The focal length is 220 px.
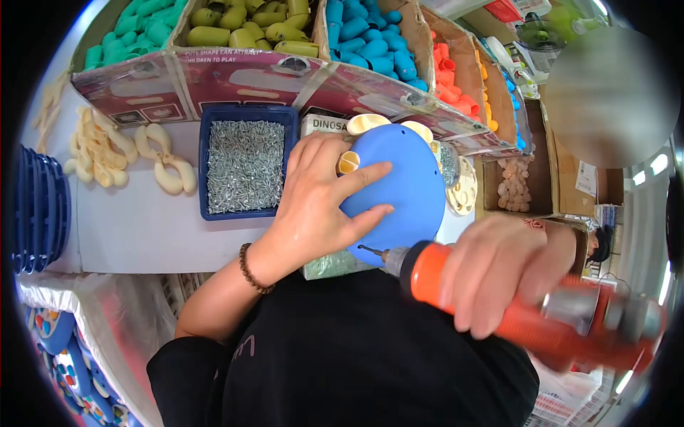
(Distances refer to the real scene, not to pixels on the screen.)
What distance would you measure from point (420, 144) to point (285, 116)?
0.160m

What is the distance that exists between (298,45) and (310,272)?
223mm

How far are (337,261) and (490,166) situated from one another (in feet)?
1.778

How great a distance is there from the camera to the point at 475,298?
0.087 m

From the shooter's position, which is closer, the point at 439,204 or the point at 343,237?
the point at 343,237

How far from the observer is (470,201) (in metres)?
0.451

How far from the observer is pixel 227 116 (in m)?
0.195

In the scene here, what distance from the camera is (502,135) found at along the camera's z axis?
329 millimetres

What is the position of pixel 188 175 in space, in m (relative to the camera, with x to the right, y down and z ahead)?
(-0.192, -0.057, 0.207)

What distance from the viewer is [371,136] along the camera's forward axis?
21.1cm

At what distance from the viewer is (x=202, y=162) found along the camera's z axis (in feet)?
0.616

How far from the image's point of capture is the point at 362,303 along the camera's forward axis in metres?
0.203

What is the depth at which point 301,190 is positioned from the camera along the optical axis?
0.591 feet

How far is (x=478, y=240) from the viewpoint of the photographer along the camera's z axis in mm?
94

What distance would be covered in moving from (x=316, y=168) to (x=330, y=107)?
3.89 inches

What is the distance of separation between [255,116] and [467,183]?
0.450m

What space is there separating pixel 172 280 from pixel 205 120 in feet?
1.654

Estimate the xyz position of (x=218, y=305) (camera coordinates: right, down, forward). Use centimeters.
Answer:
(-13.3, 8.6, 18.5)

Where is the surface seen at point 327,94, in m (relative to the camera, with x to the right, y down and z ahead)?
(-0.021, -0.132, 0.196)
